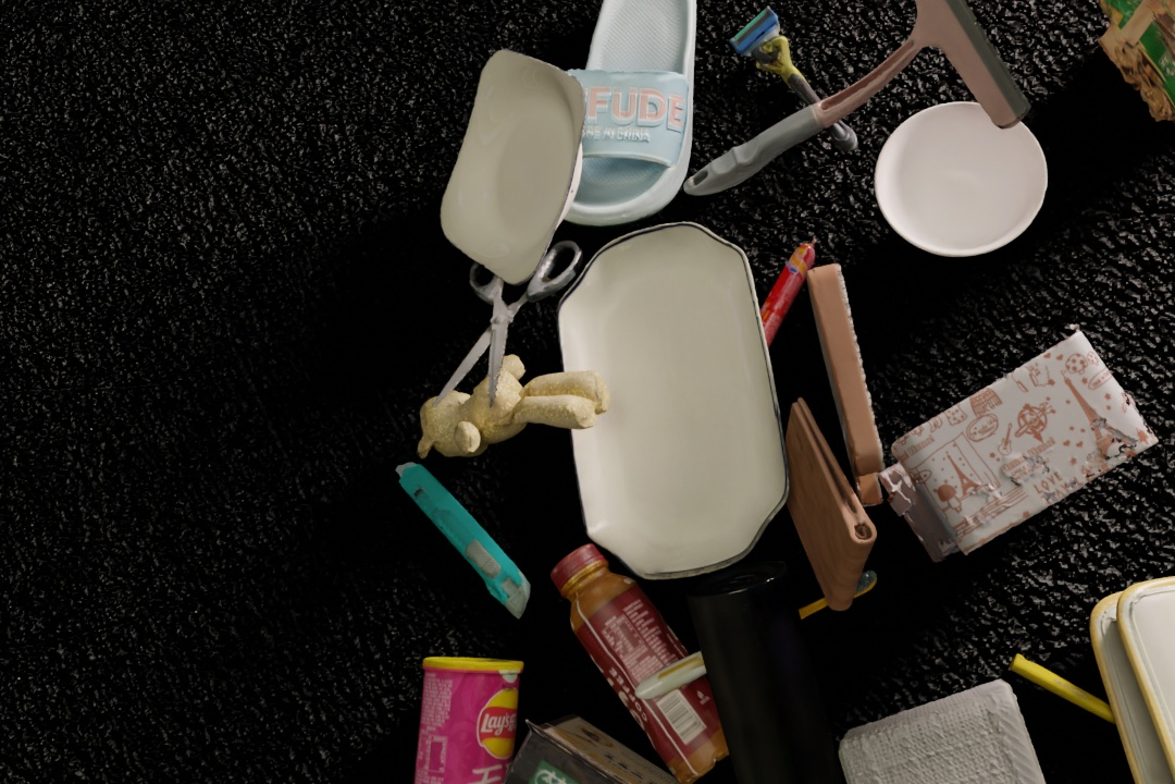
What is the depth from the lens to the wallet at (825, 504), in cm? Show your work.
Opposite edges: (789, 411), (859, 580)
Physical size across the view ~ 12.3 cm
Size in pixels = sqrt((859 - 789)**2 + (580 - 411)**2) = 183 px
Focal length ~ 1000 px
Depth = focal length * physical size / size in pixels = 1000 * 12.3 / 183 = 67.2 cm
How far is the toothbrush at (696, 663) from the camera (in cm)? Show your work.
Opposite edges: (635, 695), (876, 575)
Physical size across the view ~ 18.4 cm
Size in pixels = sqrt((876 - 635)**2 + (695 - 575)**2) = 269 px
Depth = focal length * physical size / size in pixels = 1000 * 18.4 / 269 = 68.4 cm
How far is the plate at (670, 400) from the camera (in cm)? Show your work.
Opposite edges: (648, 227), (704, 574)
Physical size across the view ~ 26.1 cm
Size in pixels = sqrt((704 - 648)**2 + (574 - 227)**2) = 351 px
Depth = focal length * physical size / size in pixels = 1000 * 26.1 / 351 = 74.4 cm
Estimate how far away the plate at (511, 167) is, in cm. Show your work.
Opposite edges: (549, 63), (487, 268)
Physical size across the view ~ 16.8 cm
Size in pixels = sqrt((549 - 487)**2 + (268 - 63)**2) = 214 px
Depth = focal length * physical size / size in pixels = 1000 * 16.8 / 214 = 78.5 cm
